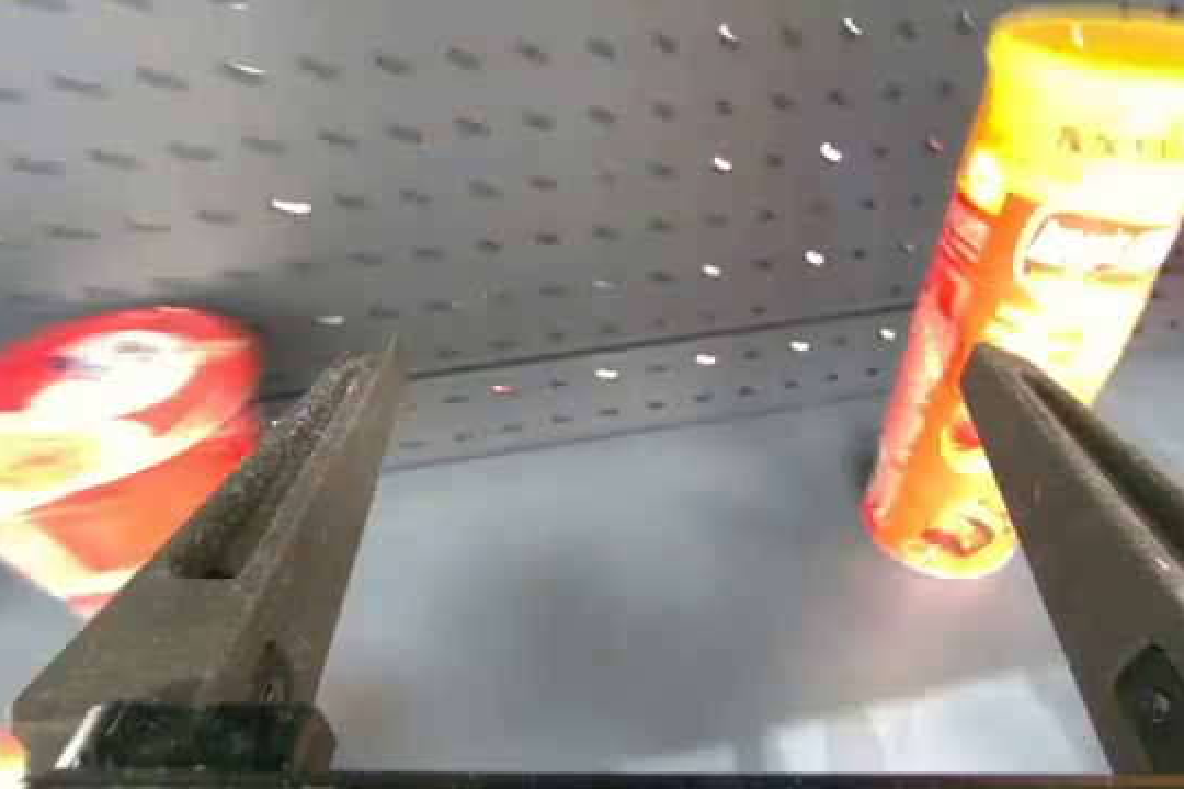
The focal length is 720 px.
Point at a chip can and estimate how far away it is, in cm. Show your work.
Location: (1044, 286)
Edge pixels: (944, 226), (1132, 330)
Apparent span = sqrt((1132 - 944)^2 + (330 - 226)^2) = 215 px
Real span ≈ 6.9 cm
Distance from the camera = focal length * real span / apparent span = 720 * 6.9 / 215 = 23.1 cm
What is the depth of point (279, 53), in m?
0.246
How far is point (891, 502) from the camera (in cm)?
30.6
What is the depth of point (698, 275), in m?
0.330
